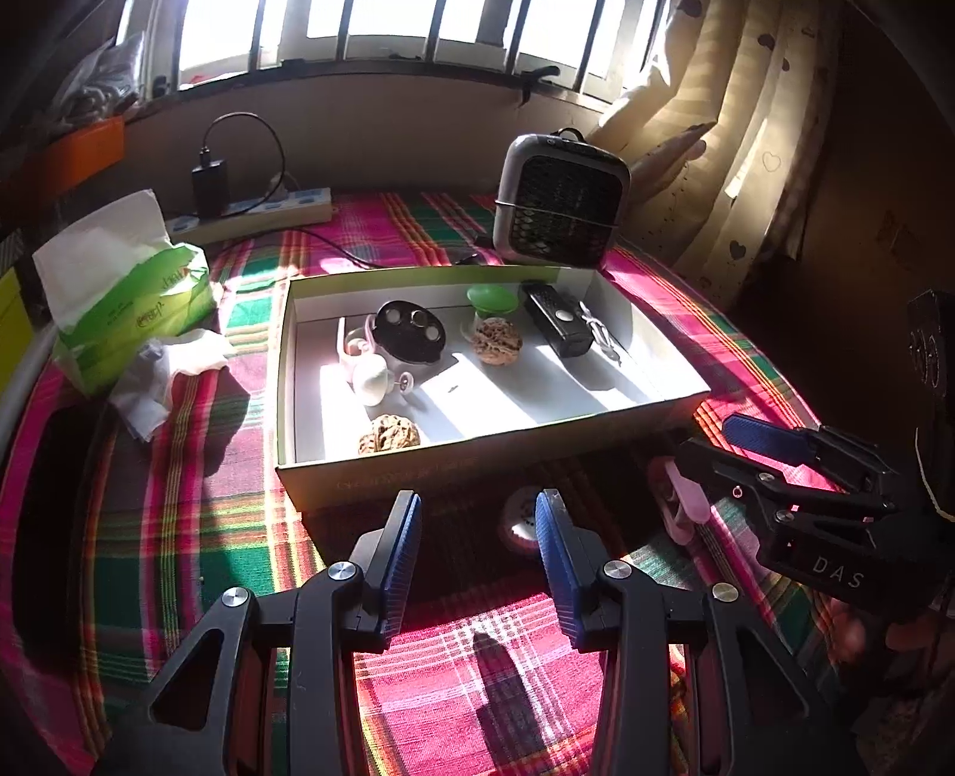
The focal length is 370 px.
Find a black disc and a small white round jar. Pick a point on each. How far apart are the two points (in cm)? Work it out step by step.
Black disc: at (412, 332), depth ≈ 21.6 cm
Small white round jar: at (521, 520), depth ≈ 14.6 cm
Gap across the image ≈ 10.7 cm
Depth gap = 21.6 − 14.6 = 7.0 cm
Straight-line distance = √(gap across the image² + depth gap²) = √(10.7² + 7.0²) = 12.8 cm
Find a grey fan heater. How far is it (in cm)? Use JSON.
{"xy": [561, 197], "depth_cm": 28.2}
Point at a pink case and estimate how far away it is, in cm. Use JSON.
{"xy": [681, 496], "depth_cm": 16.0}
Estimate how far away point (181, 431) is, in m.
0.16
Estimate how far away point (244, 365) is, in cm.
19.9
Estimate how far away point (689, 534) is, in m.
0.16
